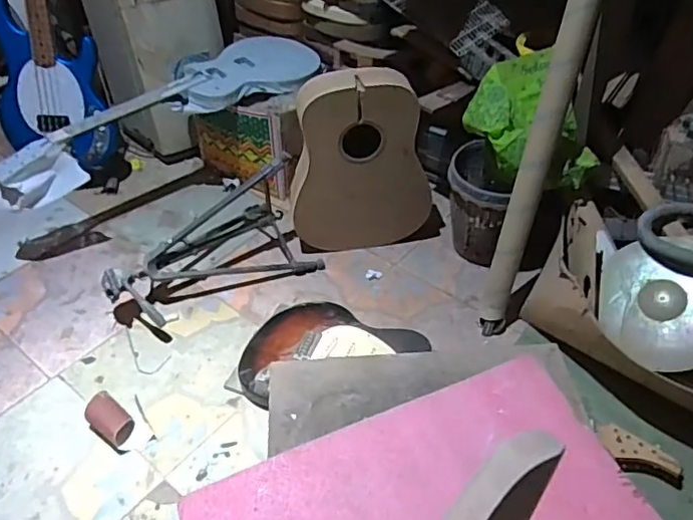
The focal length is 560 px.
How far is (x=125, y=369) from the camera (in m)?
1.330

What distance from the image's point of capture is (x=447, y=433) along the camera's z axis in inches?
29.40

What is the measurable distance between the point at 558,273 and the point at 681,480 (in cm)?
48.4

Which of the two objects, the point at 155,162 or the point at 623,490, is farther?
the point at 155,162

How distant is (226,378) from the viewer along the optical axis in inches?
50.93

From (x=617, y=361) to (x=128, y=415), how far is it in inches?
40.81

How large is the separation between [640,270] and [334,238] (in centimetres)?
76.9

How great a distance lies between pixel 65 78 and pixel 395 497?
1.475 m

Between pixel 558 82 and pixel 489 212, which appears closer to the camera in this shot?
pixel 558 82

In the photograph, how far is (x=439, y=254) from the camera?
61.52 inches

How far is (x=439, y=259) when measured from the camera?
1554 mm

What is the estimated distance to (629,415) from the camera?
122.3 centimetres

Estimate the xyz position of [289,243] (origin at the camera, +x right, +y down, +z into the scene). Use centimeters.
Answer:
(-15.9, -4.6, 157.1)

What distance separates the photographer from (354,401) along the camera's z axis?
80.2cm

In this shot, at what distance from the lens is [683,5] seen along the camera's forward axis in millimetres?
1351

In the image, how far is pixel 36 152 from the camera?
139.3 centimetres

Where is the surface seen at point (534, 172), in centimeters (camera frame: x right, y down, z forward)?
(41.4, -19.4, 123.1)

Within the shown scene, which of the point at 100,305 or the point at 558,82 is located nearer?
the point at 558,82

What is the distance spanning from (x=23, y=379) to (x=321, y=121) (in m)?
0.907

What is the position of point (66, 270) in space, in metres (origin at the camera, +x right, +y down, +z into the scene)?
(-0.762, 0.029, 1.552)

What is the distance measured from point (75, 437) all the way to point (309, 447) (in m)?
0.708

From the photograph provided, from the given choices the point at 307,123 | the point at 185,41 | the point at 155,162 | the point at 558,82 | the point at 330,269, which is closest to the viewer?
the point at 558,82

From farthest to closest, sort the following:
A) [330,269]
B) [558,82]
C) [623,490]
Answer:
1. [330,269]
2. [558,82]
3. [623,490]
